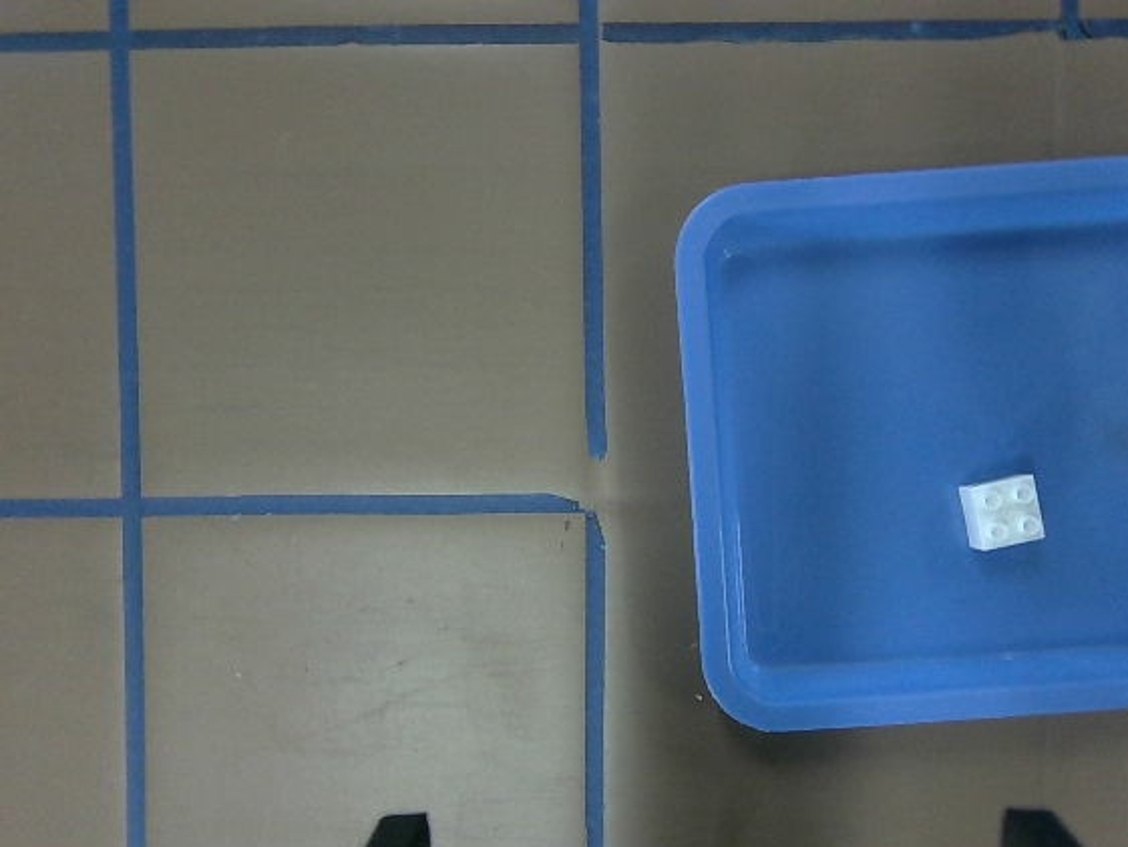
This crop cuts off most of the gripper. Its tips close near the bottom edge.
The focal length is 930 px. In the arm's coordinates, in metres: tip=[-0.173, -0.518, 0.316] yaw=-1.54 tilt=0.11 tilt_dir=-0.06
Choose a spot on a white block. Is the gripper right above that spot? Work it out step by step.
White block: pixel (1002, 507)
Spot straight below the gripper: (672, 595)
Error right in the image ≈ 0.164 m
Error up in the image ≈ 0.042 m
Image right, in the arm's axes = (cos(yaw), sin(yaw)) = (cos(-1.54), sin(-1.54)) = (0.031, -1.000)
Image up, in the arm's axes = (-sin(yaw), cos(yaw)) = (1.000, 0.031)
Move = error right * image right + error up * image up = 0.164 * (0.031, -1.000) + 0.042 * (1.000, 0.031) = (0.047, -0.163) m
New position = tip + move = (-0.173, -0.518) + (0.047, -0.163) = (-0.126, -0.681) m
Length of the move = sqrt(0.047^2 + (-0.163)^2) = 0.170 m
Lined up (within 0.02 m)? 0.170 >= 0.02, so no
